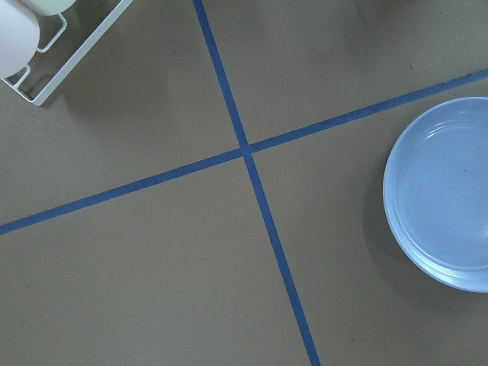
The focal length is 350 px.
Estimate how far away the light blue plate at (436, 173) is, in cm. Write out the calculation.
True size ≈ 17.8 cm
Opposite edges: (435, 107), (435, 278)
Size in the image = 278 − 107 = 171 px
Distance from the camera = focal length × true size ÷ size in the image = 350 × 17.8 ÷ 171 = 36.4 cm
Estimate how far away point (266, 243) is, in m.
0.384
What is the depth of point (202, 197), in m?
0.387
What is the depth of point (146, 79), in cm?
39.5
